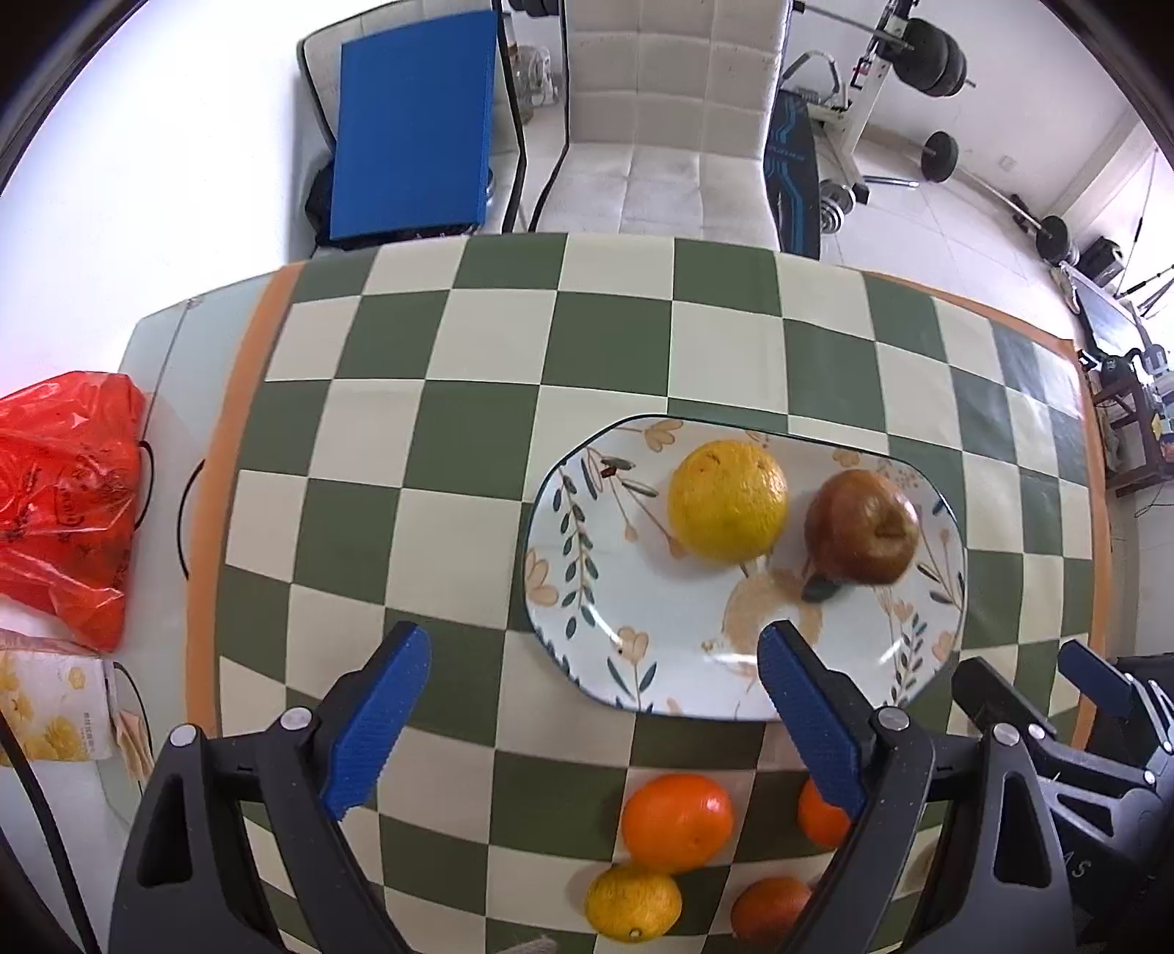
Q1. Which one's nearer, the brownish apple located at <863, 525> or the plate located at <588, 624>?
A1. brownish apple

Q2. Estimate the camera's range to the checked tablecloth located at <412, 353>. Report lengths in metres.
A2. 0.284

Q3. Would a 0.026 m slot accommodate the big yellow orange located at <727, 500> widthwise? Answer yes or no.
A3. no

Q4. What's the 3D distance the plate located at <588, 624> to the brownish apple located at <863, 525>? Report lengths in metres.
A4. 0.151

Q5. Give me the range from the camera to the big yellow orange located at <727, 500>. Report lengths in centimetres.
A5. 19.2

